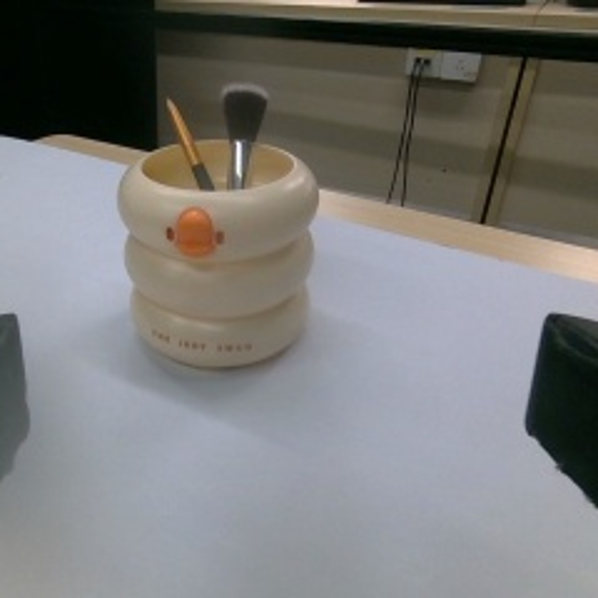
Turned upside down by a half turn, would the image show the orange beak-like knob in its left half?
no
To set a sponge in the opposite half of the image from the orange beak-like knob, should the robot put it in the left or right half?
right
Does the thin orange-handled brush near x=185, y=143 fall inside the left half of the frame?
yes
